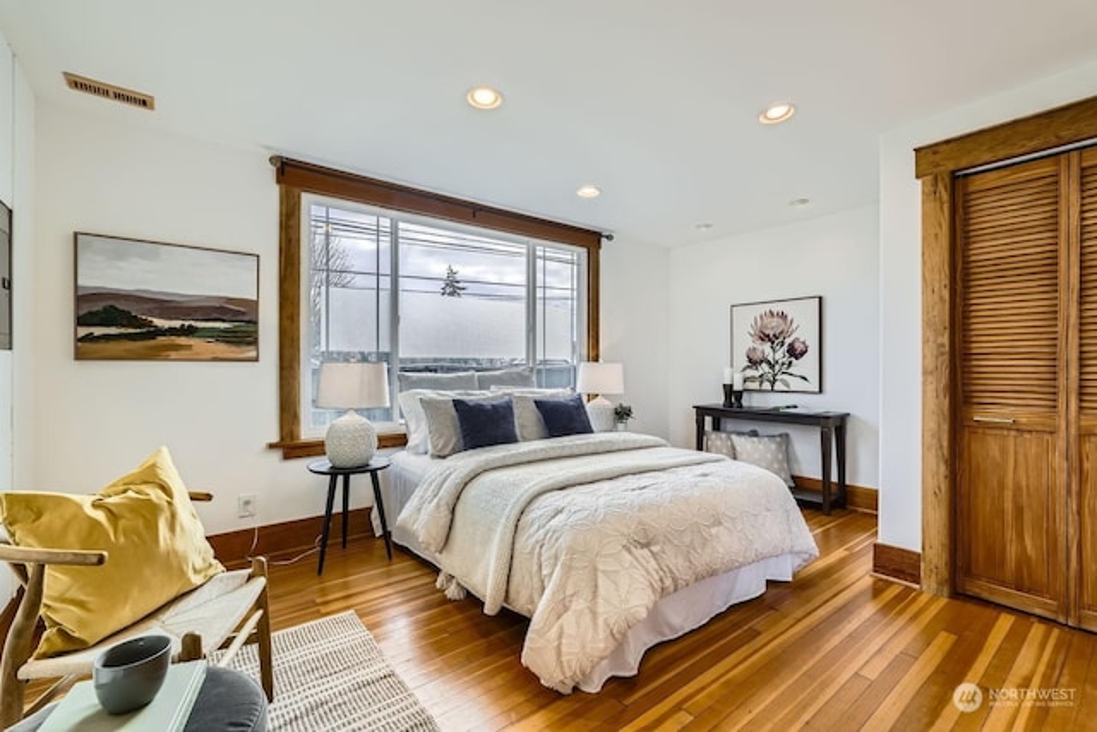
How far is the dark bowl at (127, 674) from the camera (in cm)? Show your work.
Edge pixels: (132, 637), (132, 712)
Physical size ≈ 14.9 cm
Size in pixels = 712 - 637 = 75 px
Focal length ≈ 510 px
Depth = focal length × physical size / size in pixels = 510 × 14.9 / 75 = 101.3 cm
